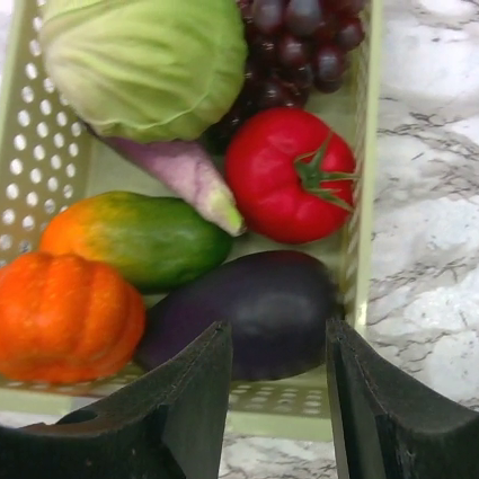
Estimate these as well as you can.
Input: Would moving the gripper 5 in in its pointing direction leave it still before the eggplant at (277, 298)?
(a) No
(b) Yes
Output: (a)
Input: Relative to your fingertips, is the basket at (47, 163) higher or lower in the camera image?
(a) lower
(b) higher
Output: (b)
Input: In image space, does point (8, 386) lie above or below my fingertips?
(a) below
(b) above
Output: (a)
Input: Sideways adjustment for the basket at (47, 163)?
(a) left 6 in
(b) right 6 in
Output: (a)
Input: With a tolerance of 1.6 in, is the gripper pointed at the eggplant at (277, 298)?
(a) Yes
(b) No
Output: (b)
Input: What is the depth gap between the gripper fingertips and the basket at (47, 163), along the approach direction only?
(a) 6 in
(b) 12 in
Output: (a)
